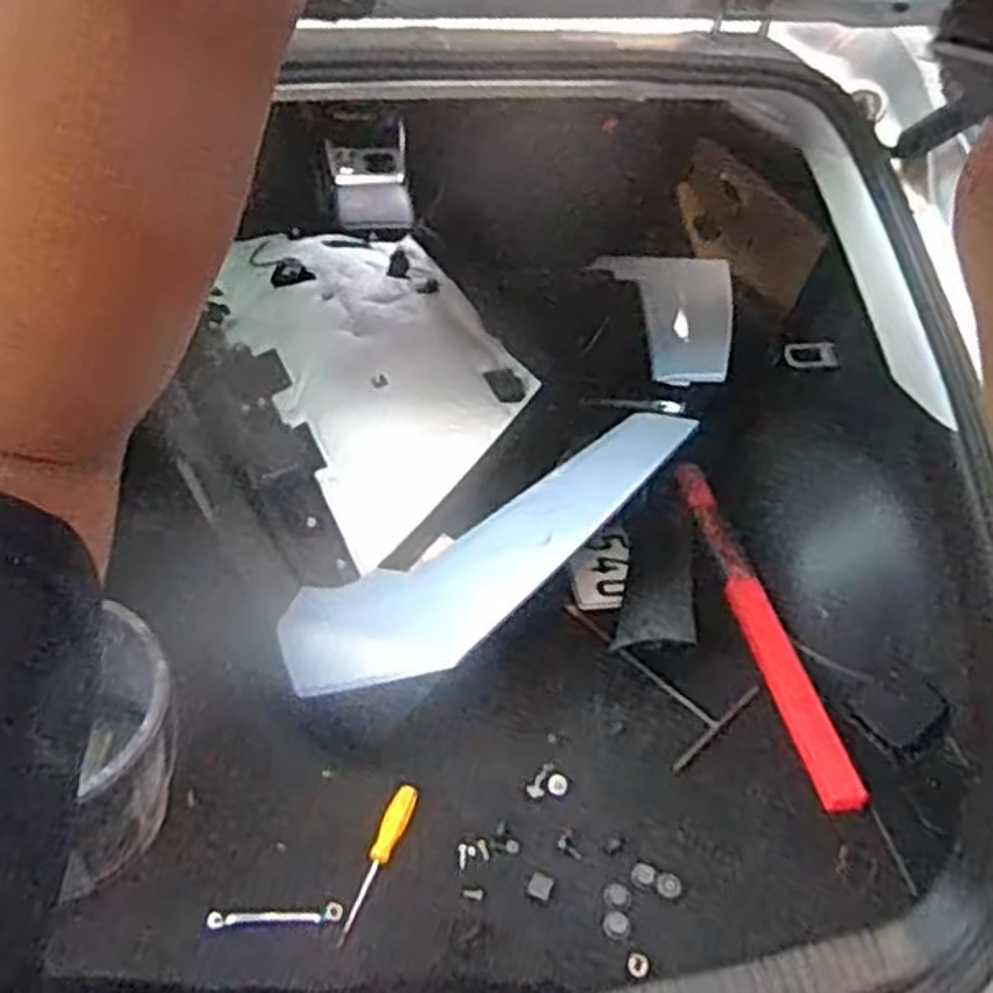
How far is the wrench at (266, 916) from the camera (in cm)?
99.8
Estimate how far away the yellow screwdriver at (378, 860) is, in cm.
104.3
